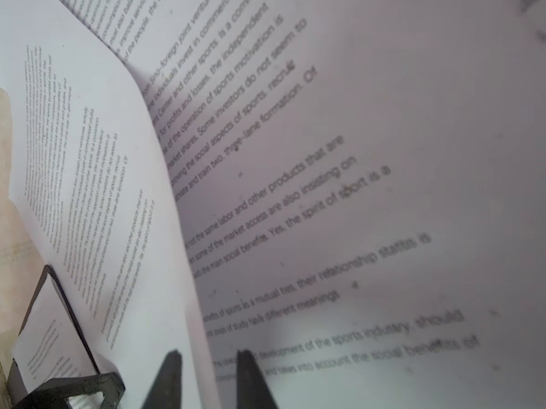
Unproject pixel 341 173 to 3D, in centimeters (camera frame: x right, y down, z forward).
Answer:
(1.8, -0.9, 9.5)

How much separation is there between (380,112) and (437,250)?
35 mm

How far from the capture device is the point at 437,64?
78 mm

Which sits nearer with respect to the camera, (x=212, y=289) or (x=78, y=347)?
(x=212, y=289)

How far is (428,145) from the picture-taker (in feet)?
0.27

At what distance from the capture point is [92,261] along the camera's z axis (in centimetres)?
19.2

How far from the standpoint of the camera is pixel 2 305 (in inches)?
15.73

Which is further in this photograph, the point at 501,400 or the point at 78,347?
the point at 78,347

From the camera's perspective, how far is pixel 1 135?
0.25 m

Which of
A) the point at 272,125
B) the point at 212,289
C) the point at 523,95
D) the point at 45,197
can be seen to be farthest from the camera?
the point at 45,197

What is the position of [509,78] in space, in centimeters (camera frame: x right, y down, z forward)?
(4.6, -2.4, 7.3)

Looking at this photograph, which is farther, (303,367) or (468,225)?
(303,367)

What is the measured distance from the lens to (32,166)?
0.22 m

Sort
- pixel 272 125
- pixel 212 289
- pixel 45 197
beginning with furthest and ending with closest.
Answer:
1. pixel 45 197
2. pixel 212 289
3. pixel 272 125

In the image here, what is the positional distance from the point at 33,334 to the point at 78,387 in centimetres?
15.6

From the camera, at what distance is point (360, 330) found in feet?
0.34

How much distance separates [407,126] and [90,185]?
0.549 feet

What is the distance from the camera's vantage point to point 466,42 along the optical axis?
7.4 centimetres

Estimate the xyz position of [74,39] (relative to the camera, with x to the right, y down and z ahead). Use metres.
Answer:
(-0.107, -0.084, 0.147)

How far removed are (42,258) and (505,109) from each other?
326 mm

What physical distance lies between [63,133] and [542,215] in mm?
219

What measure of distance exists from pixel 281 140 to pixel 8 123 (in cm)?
28.1

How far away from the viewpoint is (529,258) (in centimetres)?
7.9
